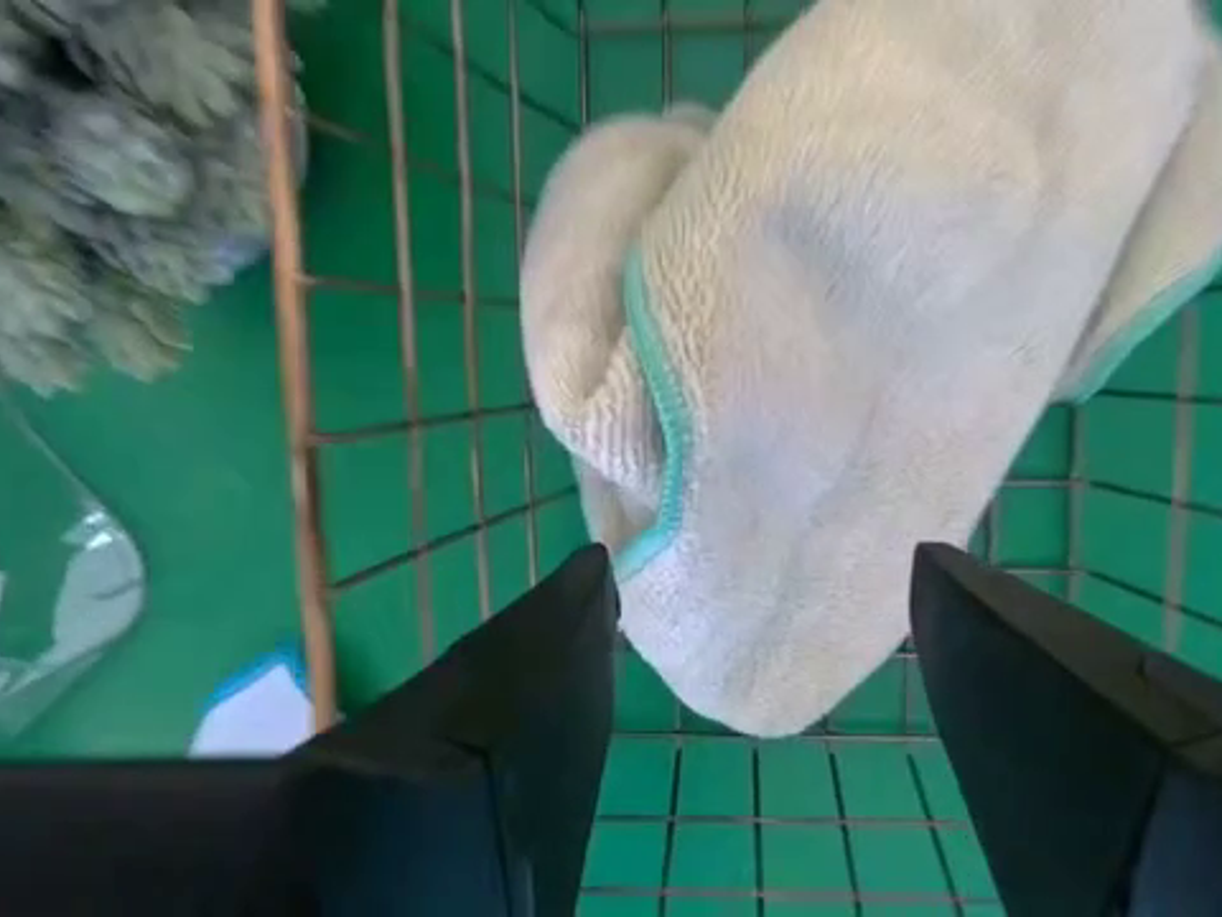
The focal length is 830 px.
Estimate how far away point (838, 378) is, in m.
0.185
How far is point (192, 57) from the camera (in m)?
0.164
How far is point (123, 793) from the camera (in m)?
0.034
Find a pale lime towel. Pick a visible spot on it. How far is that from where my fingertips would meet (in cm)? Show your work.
Where the fingertips would meet: pixel (761, 603), depth: about 10.9 cm
Pale lime towel: pixel (887, 332), depth: about 18.5 cm
Forward = object depth - fingertip depth = 18.5 - 10.9 = 7.6 cm
Right of the fingertips: about 3.5 cm
Down from the fingertips: about -4.8 cm
Total distance = sqrt(forward^2 + right^2 + down^2) = sqrt(7.6^2 + 3.5^2 + (-4.8)^2) = 9.6 cm
